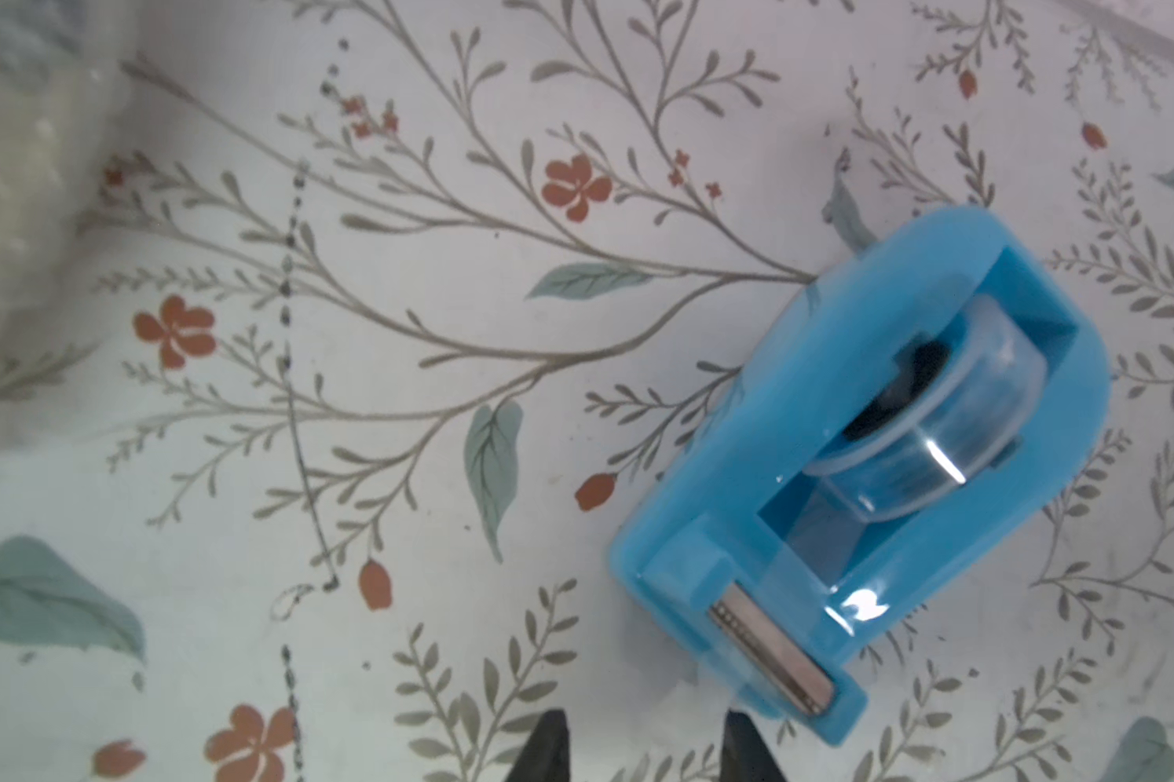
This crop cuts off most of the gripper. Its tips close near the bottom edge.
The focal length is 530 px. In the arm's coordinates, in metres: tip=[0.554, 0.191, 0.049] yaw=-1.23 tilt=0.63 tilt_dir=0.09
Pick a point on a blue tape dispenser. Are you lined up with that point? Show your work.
Blue tape dispenser: pixel (910, 413)
Spot straight below the gripper: (627, 699)
Offset right in the image ~ 0.037 m
Offset up in the image ~ 0.054 m
Image right, in the arm's axes = (cos(yaw), sin(yaw)) = (cos(-1.23), sin(-1.23)) = (0.334, -0.942)
Image up, in the arm's axes = (-sin(yaw), cos(yaw)) = (0.942, 0.334)
Move = offset right * image right + offset up * image up = 0.037 * (0.334, -0.942) + 0.054 * (0.942, 0.334) = (0.063, -0.017) m
Target = tip + move = (0.554, 0.191) + (0.063, -0.017) = (0.617, 0.174) m
Length of the move = sqrt(0.063**2 + (-0.017)**2) = 0.065 m
Lined up (within 0.02 m)? 0.065 >= 0.02, so no
